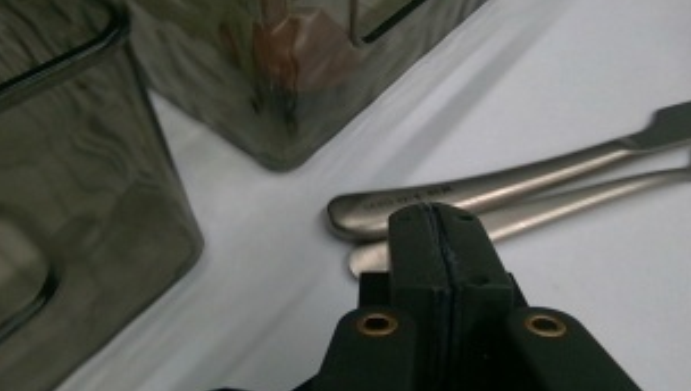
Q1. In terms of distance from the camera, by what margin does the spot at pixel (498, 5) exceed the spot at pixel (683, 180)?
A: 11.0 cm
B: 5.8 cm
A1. B

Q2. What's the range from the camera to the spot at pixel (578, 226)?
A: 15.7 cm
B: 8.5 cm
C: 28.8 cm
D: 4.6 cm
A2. A

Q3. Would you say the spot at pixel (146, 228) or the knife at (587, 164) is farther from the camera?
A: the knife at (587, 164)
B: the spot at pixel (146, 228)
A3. A

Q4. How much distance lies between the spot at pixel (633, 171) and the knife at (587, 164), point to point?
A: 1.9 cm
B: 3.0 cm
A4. A

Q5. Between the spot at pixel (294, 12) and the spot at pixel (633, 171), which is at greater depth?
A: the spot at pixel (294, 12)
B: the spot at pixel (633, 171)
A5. B

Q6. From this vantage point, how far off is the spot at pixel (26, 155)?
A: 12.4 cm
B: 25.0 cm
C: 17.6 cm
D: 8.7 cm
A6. D

